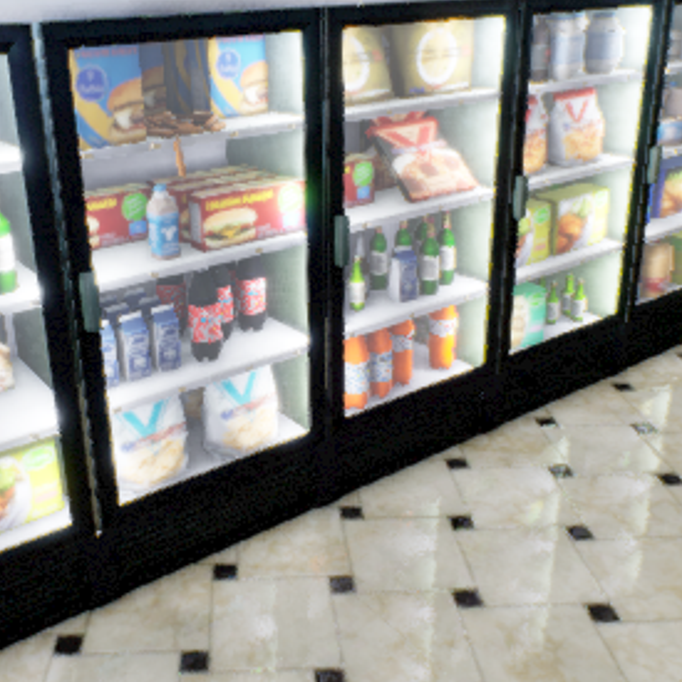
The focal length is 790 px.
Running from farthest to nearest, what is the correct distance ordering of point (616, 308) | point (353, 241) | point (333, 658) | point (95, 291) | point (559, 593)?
point (616, 308) → point (353, 241) → point (559, 593) → point (333, 658) → point (95, 291)

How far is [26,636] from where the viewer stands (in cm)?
268

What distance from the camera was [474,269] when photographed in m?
3.84

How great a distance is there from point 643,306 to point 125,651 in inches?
130

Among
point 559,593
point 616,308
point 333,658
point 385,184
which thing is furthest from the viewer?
point 616,308

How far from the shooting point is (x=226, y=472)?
3.03 meters

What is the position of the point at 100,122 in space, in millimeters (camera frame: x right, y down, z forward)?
(-744, -675, 2326)

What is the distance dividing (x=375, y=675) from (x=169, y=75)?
2.27m

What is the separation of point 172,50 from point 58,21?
88cm

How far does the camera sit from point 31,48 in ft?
6.79

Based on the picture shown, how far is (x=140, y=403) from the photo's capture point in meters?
2.72

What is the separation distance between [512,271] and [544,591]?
4.67 ft

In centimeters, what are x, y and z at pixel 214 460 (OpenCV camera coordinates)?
(-52, 47, 319)

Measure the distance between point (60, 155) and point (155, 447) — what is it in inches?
48.3

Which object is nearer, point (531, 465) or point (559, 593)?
point (559, 593)

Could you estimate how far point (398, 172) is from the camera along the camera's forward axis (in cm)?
340

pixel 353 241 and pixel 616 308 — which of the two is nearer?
pixel 353 241

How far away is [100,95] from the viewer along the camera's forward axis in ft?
7.55

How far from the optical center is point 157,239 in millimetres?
2660

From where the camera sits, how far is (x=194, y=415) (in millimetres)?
3405

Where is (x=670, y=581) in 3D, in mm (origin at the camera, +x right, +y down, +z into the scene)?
(1151, 846, 3094)

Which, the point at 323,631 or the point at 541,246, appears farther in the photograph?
the point at 541,246

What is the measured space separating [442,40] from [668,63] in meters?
1.71
